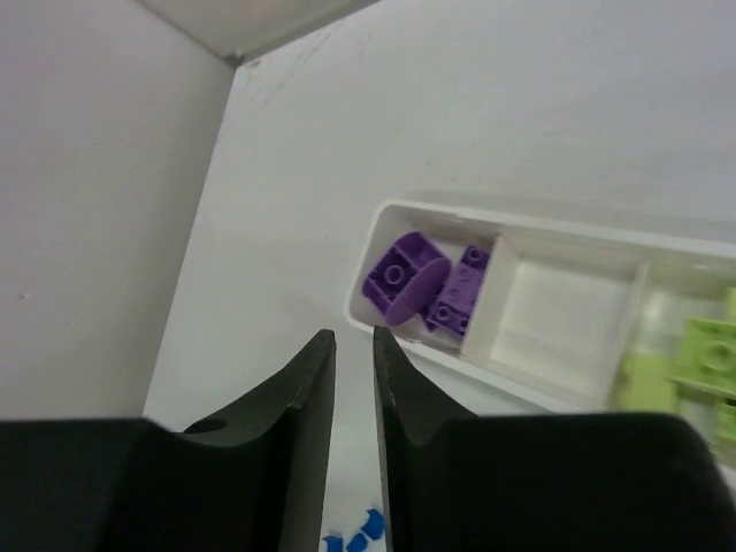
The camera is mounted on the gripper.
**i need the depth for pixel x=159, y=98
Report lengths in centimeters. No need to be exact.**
70 cm

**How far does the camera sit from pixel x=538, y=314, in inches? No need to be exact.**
12 in

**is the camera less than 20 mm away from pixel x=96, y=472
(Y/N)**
N

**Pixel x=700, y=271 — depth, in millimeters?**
220 mm

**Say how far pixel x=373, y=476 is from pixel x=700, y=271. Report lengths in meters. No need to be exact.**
0.27 m

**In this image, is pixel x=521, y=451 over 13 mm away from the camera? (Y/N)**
Y

